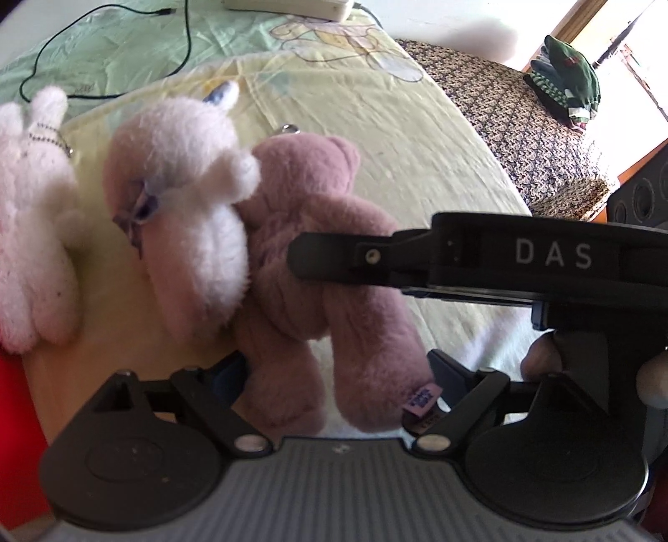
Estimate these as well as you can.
Order pixel (x=171, y=273) and pixel (x=314, y=61) by distance to the camera: which is closest? Answer in a sentence.
Answer: Looking at pixel (x=171, y=273) and pixel (x=314, y=61), the camera sits closer to pixel (x=171, y=273).
How far away does pixel (x=185, y=250) sit from the point where this was shot? In meters, please. Answer in a sentence.
Answer: From the viewpoint of this photo, pixel (x=185, y=250) is 0.10 m away.
Please report the distance between the lens and pixel (x=226, y=384). In meters, please. Answer in a sentence.
Answer: The depth of pixel (x=226, y=384) is 0.11 m.
closer to camera: pixel (x=273, y=358) or pixel (x=602, y=186)? Answer in a sentence.
Answer: Between pixel (x=273, y=358) and pixel (x=602, y=186), the one more in the foreground is pixel (x=273, y=358).
Checking: how far is pixel (x=280, y=17) from my camera right now? In meters, please. Answer in a sentence.
Answer: In camera coordinates, pixel (x=280, y=17) has a depth of 0.27 m.
